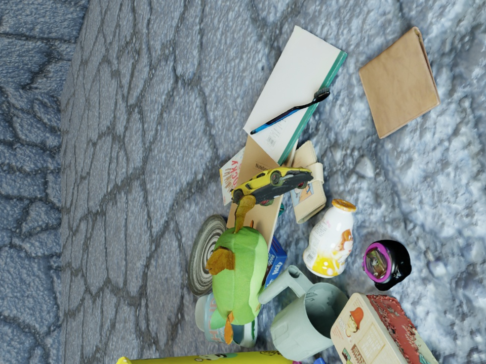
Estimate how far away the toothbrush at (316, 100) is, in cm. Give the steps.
Opposite edges: (252, 134), (329, 87)
True span parallel to the image plane ≈ 14.9 cm
Span in the image = √((329 − 252)² + (134 − 87)²) = 90 px
Focal length ≈ 460 px
Distance = focal length × true span / span in the image = 460 × 14.9 / 90 = 76.2 cm
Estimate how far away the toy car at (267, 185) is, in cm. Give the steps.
Opposite edges: (232, 202), (309, 170)
True span parallel to the image plane ≈ 13.4 cm
Span in the image = √((309 − 232)² + (202 − 170)²) = 83 px
Distance = focal length × true span / span in the image = 460 × 13.4 / 83 = 74.3 cm
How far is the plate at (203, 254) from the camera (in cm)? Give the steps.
Opposite edges: (216, 214), (196, 296)
True span parallel to the image plane ≈ 18.1 cm
Span in the image = √((216 − 196)² + (296 − 214)²) = 84 px
Distance = focal length × true span / span in the image = 460 × 18.1 / 84 = 99.1 cm
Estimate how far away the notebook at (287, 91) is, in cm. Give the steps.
Opposite edges: (322, 39), (261, 148)
True span parallel to the image plane ≈ 21.3 cm
Span in the image = √((322 − 261)² + (148 − 39)²) = 125 px
Distance = focal length × true span / span in the image = 460 × 21.3 / 125 = 78.4 cm
